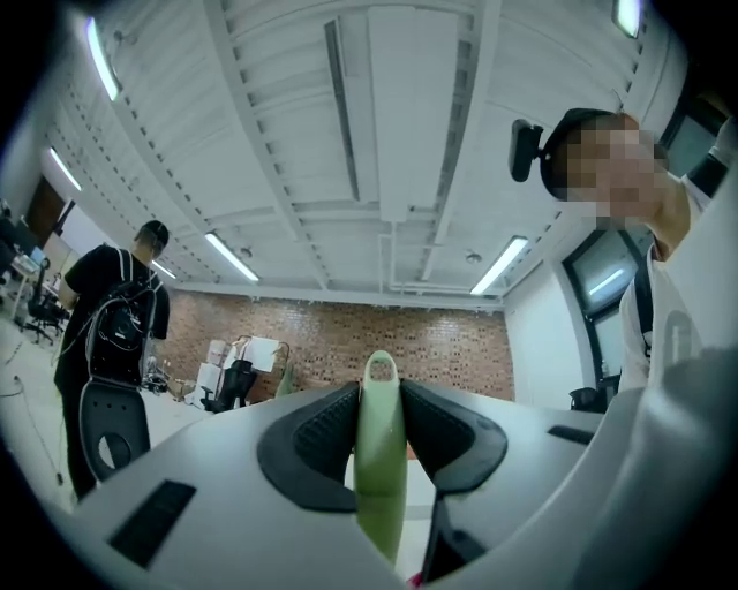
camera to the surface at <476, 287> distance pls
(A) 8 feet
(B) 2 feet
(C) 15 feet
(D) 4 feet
(A) 8 feet
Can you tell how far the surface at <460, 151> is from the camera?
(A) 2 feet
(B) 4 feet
(B) 4 feet
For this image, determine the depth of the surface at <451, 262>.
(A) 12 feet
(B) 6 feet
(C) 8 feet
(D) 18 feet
(C) 8 feet
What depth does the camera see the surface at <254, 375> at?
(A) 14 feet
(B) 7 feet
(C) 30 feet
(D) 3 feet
(B) 7 feet
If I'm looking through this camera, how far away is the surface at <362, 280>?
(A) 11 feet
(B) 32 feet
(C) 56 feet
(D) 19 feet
(A) 11 feet
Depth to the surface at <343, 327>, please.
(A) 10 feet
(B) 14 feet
(A) 10 feet
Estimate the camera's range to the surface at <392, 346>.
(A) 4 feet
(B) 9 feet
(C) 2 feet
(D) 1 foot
(B) 9 feet
